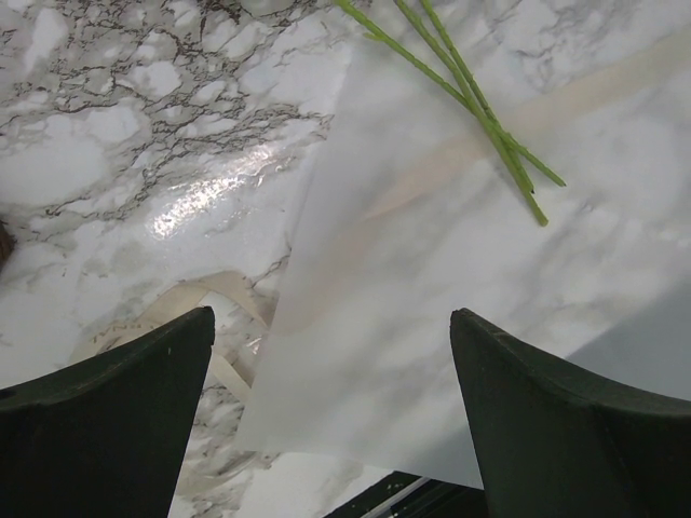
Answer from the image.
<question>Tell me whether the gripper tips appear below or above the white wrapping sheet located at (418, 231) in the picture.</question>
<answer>below</answer>
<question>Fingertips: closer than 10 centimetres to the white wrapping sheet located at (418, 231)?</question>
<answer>no</answer>
